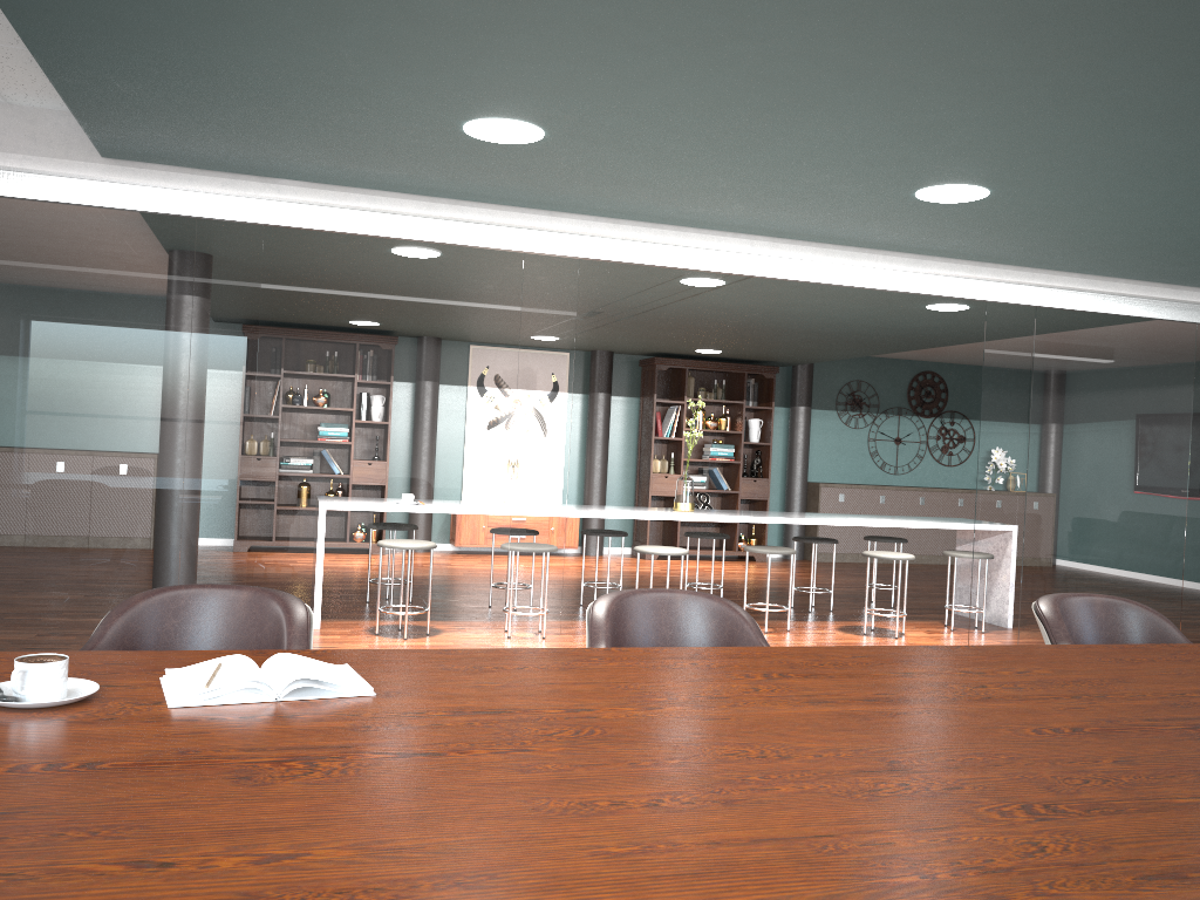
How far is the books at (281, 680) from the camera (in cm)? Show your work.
Opposite edges: (160, 684), (356, 672)
Actual size ≈ 29.4 cm
Apparent size = √((356 − 160)² + (684 − 672)²) = 196 px
Focal length ≈ 1040 px
Distance from the camera = focal length × actual size / apparent size = 1040 × 29.4 / 196 = 156.0 cm
